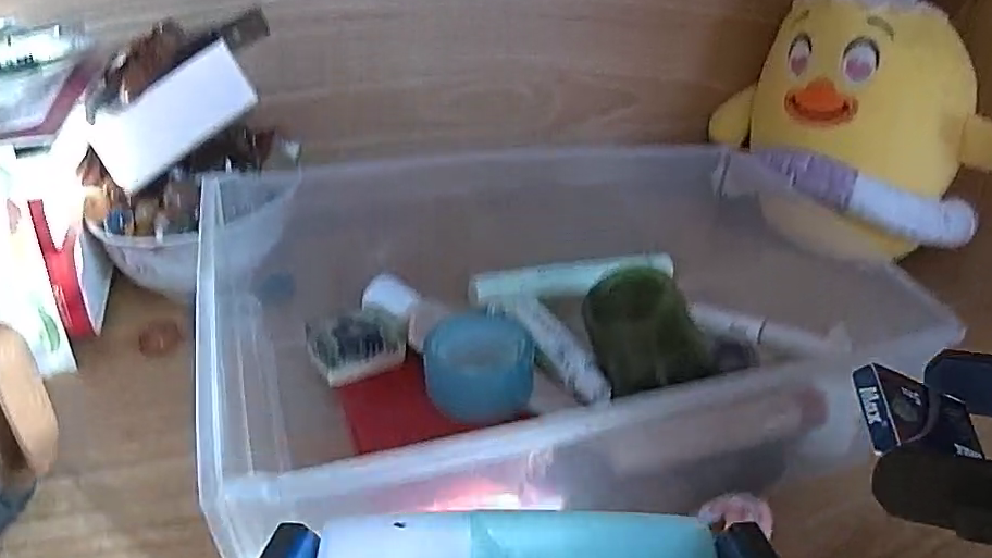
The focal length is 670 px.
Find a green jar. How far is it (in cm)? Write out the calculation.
Pixel: (645, 331)
Endpoints: (592, 347), (690, 313)
Size in the image = √((690 - 592)² + (347 - 313)²) = 104 px
True size ≈ 4.1 cm
Depth = focal length × true size / size in the image = 670 × 4.1 / 104 = 26.4 cm
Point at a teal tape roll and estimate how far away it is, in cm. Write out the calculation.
Pixel: (478, 364)
Endpoints: (423, 367), (535, 367)
Size in the image = 535 - 423 = 112 px
True size ≈ 3.9 cm
Depth = focal length × true size / size in the image = 670 × 3.9 / 112 = 23.3 cm
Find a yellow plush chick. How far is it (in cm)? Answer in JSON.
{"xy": [859, 138], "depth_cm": 31.9}
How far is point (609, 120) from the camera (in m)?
0.415
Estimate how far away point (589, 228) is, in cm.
32.0
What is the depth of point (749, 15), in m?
0.396
